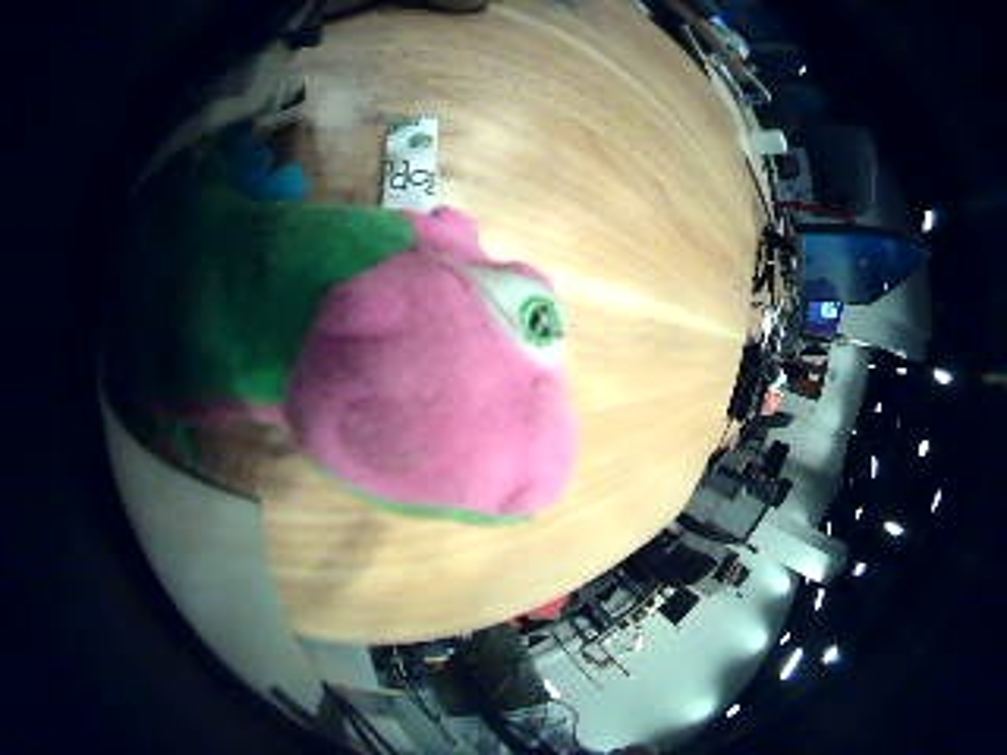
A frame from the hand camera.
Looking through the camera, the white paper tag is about 5.9 cm away.
